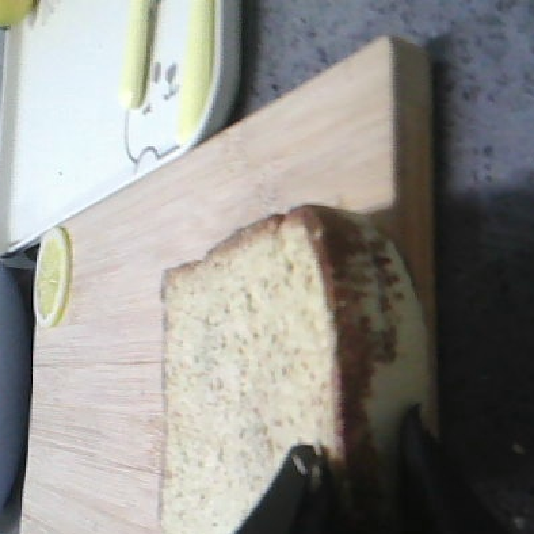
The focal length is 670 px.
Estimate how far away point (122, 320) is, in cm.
31.4
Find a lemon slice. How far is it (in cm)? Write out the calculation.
Position in the image: (53, 258)
Edge pixels: (45, 326), (59, 228)
Size in the image = sqrt((59 - 45)^2 + (326 - 228)^2) = 99 px
True size: about 5.8 cm
Depth = focal length * true size / size in the image = 670 * 5.8 / 99 = 39.3 cm
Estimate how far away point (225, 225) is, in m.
0.249
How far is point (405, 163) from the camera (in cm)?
18.3
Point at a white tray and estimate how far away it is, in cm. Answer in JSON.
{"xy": [72, 148], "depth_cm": 43.9}
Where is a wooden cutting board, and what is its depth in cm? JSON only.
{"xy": [343, 142], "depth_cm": 19.9}
